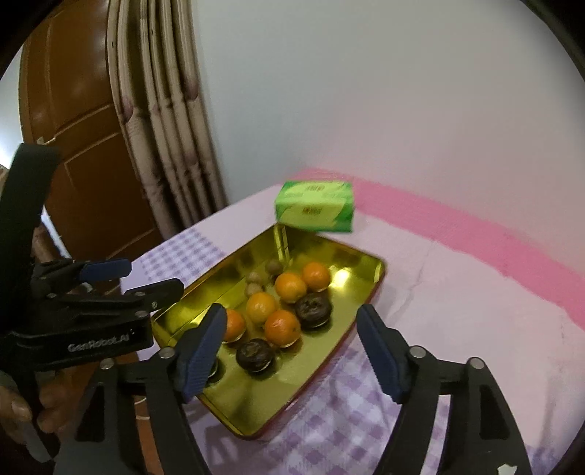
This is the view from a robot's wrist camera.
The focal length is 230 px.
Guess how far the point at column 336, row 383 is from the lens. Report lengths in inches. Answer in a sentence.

The photo places the point at column 336, row 383 at a depth of 7.4 in.

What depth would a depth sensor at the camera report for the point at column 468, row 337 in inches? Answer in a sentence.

In this image, the depth of the point at column 468, row 337 is roughly 7.6 in.

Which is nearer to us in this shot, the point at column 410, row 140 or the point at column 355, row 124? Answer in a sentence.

When the point at column 410, row 140 and the point at column 355, row 124 are compared by distance to the camera, the closer is the point at column 410, row 140.

